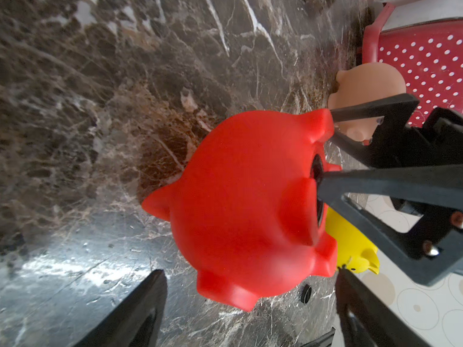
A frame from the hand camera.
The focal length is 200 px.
Q1. To approach the yellow piggy bank at [356, 249], should a gripper at the image's centre head left or right in the picture?
A1. Right

Q2. Explaining to a person looking back at the camera: is the yellow piggy bank at [356, 249] on their left or right relative to the red plastic piggy bank at [243, 211]?
A2. Left

Q3. Comparing closeness to the camera, which of these claims is accurate: the yellow piggy bank at [356, 249] is nearer or the red plastic piggy bank at [243, 211] is nearer?
A3. The red plastic piggy bank is nearer

Q4. If depth keying removed only the more distant of the yellow piggy bank at [356, 249] and the red plastic piggy bank at [243, 211], would the red plastic piggy bank at [243, 211] disappear from the picture?
A4. No

